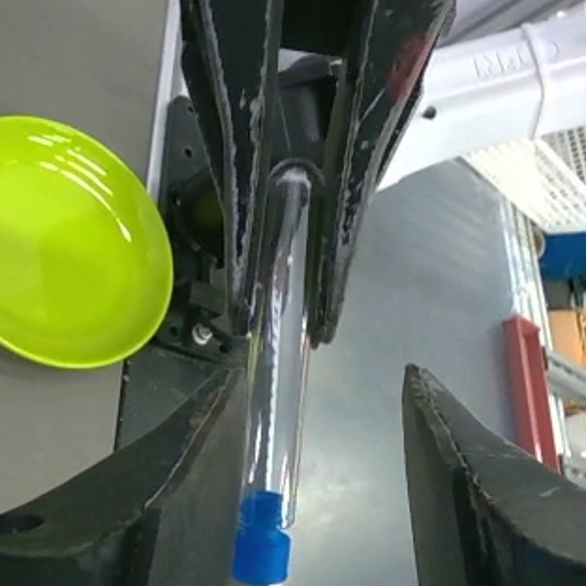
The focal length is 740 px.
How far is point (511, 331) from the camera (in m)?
0.816
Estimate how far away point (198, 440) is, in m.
0.102
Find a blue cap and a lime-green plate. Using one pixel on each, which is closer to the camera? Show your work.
Blue cap: at (263, 545), depth: about 14.9 cm
Lime-green plate: at (47, 239), depth: about 42.2 cm
Comparison: 14.9 < 42.2
Closer: blue cap
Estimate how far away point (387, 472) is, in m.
0.585
